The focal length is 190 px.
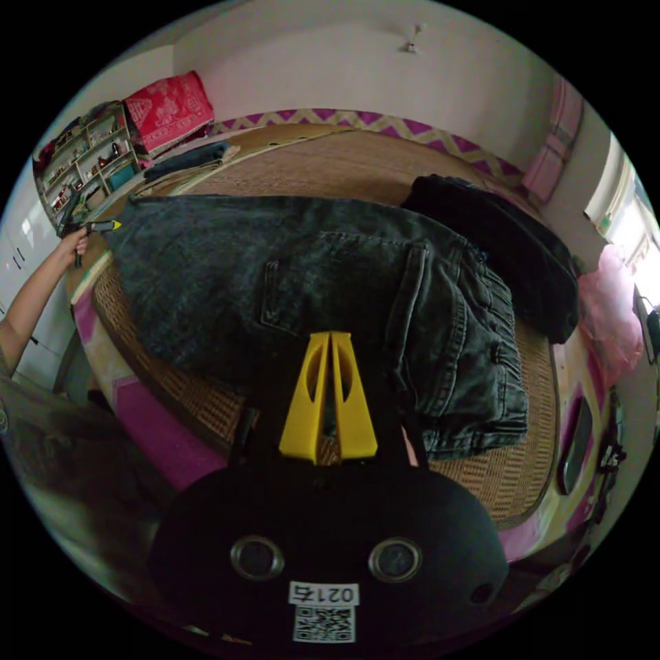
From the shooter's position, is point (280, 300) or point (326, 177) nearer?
point (280, 300)

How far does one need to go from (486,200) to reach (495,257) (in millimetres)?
99

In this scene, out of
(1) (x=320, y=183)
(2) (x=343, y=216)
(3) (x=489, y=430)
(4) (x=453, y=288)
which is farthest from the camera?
(1) (x=320, y=183)

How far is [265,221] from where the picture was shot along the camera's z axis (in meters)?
0.280

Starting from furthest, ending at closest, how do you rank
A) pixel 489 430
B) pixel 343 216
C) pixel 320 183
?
pixel 320 183 → pixel 343 216 → pixel 489 430

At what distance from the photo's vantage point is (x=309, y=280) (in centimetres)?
20.7

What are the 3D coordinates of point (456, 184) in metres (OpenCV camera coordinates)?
(0.217, -0.264, 0.241)

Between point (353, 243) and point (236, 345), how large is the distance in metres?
0.175

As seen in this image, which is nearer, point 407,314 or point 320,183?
point 407,314

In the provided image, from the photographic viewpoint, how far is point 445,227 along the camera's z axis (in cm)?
22.3

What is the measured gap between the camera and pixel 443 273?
0.195m

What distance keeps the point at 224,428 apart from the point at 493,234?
43.5cm

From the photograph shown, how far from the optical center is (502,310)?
0.608 ft

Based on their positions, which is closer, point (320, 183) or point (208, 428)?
point (208, 428)

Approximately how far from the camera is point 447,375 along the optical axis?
0.147m

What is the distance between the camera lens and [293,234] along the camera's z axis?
0.826 ft

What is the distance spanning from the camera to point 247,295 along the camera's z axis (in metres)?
0.204

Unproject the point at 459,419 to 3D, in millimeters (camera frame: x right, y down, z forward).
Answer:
(112, 74, 142)

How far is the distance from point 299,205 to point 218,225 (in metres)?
0.147

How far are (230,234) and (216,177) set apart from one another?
0.406 meters

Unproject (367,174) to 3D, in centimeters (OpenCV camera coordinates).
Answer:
(9.6, -43.7, 42.6)

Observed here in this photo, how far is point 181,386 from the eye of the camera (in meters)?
0.172

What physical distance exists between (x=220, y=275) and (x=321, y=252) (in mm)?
132
